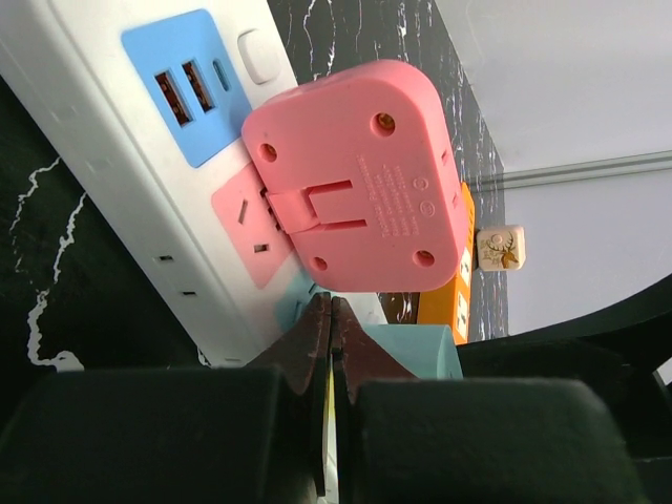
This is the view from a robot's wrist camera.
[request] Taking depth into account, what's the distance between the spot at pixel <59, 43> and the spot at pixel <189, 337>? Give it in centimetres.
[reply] 9 cm or so.
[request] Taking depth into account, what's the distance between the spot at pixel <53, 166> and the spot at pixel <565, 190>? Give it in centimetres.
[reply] 92 cm or so.
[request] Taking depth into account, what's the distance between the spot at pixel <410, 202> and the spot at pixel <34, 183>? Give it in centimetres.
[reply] 9 cm or so.
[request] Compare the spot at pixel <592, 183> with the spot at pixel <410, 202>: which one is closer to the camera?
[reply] The spot at pixel <410, 202> is in front.
